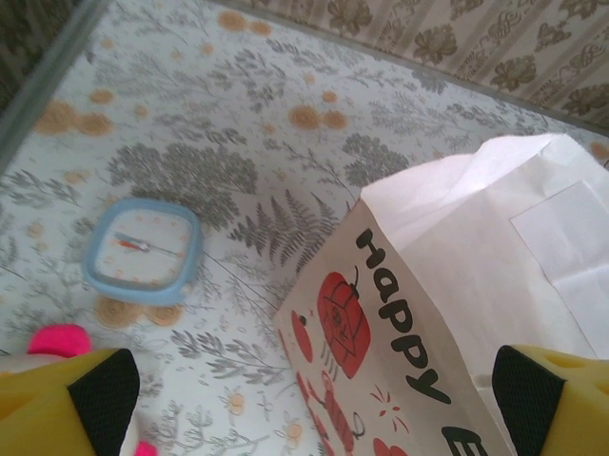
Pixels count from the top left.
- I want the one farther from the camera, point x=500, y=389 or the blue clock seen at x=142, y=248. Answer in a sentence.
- Depth comparison of point x=500, y=389 and the blue clock seen at x=142, y=248: the farther is the blue clock seen at x=142, y=248.
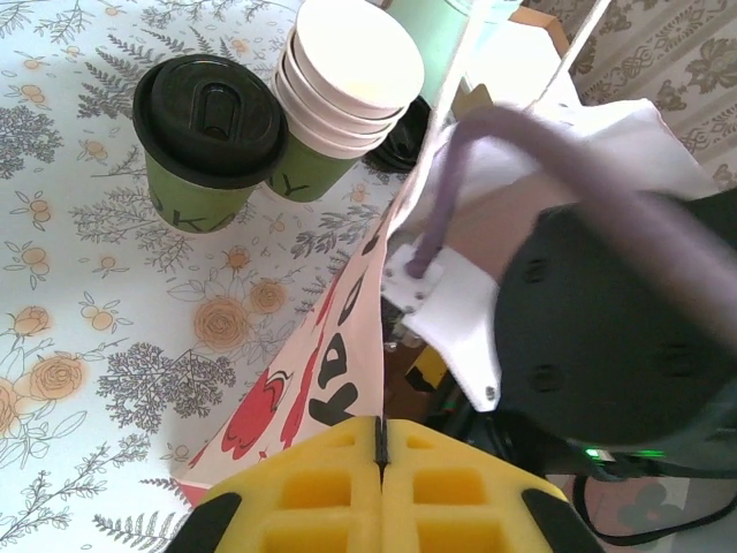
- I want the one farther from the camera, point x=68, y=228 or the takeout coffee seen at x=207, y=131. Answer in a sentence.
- Depth comparison of point x=68, y=228 and the takeout coffee seen at x=207, y=131: the farther is point x=68, y=228.
